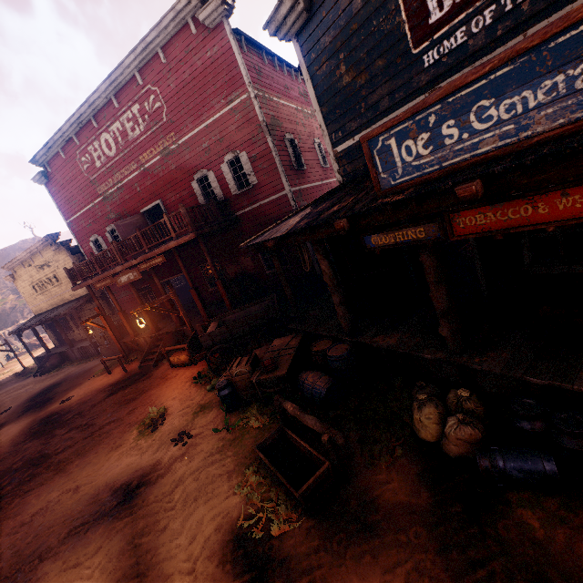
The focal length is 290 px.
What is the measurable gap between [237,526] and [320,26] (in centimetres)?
925

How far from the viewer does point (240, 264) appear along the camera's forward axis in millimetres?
15109

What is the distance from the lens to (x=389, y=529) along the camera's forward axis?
147 inches

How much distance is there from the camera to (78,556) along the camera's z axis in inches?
204

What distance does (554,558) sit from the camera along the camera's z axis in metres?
2.94

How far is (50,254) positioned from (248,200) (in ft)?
58.1

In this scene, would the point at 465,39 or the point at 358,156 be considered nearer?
the point at 465,39

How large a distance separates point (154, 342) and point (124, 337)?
4.37 meters

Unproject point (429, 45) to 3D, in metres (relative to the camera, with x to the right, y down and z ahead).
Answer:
(2.23, -3.98, 4.70)

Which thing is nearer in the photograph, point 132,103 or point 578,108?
point 578,108

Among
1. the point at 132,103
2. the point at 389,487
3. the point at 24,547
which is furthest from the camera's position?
the point at 132,103

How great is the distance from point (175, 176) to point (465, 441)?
50.8ft

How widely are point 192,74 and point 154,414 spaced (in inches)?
525

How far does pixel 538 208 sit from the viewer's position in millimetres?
2973

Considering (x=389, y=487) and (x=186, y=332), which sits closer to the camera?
(x=389, y=487)

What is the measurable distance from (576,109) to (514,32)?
8.24 feet

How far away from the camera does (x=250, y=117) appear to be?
39.3 ft

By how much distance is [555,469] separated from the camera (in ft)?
11.0

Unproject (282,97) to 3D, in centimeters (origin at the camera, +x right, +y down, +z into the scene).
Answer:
(-42, -931, 1402)

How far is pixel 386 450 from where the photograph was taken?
4.80 metres

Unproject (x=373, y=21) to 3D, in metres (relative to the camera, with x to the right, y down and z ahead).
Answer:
(1.45, -4.81, 5.19)

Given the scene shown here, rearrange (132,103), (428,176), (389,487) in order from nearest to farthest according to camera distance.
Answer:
1. (428,176)
2. (389,487)
3. (132,103)

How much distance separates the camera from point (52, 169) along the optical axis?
18.0m
